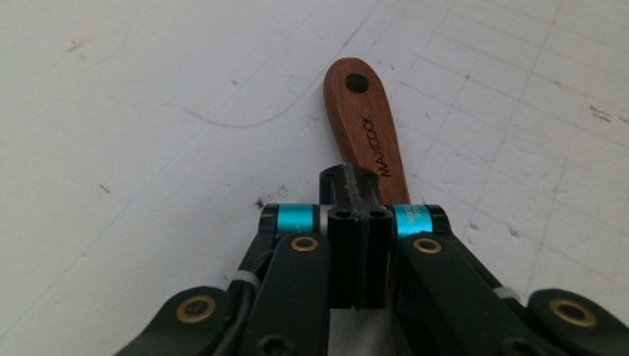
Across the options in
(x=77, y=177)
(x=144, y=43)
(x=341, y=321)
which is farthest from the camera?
(x=144, y=43)

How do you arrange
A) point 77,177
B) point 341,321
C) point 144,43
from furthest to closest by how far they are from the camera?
point 144,43, point 77,177, point 341,321

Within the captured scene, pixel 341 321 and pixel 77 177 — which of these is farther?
pixel 77 177

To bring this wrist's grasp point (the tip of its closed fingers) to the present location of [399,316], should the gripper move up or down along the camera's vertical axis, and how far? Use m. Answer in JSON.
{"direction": "down", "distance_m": 0.024}

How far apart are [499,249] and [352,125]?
6.6 centimetres

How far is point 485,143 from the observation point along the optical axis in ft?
0.42

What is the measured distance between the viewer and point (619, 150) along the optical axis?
0.13 meters

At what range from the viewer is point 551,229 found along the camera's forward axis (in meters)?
0.11

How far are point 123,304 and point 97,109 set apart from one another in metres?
0.08

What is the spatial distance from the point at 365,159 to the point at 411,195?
0.03 m

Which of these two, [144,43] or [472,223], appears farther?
[144,43]

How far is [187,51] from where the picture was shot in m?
0.15

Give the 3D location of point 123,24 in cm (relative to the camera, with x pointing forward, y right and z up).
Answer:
(15.7, -9.4, 7.6)

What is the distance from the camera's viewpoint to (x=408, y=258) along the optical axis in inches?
2.55

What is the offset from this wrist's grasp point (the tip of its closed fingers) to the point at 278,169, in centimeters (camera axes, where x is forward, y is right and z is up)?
(0.9, -2.3, 1.0)

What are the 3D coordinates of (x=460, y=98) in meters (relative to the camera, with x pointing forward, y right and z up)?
(0.140, 0.064, 0.035)

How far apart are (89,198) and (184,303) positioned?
85 millimetres

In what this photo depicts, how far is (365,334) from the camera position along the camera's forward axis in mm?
95

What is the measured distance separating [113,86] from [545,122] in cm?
18.6

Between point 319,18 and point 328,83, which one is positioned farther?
point 319,18

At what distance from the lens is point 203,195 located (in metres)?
0.12

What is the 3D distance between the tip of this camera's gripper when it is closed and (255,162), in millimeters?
36

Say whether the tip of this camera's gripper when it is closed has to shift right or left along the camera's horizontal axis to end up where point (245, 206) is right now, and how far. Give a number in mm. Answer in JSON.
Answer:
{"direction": "left", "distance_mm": 34}

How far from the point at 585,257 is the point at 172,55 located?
0.18m

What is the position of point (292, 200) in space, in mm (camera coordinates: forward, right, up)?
(117, -8, -8)

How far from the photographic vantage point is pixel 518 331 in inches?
1.85

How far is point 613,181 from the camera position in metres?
0.12
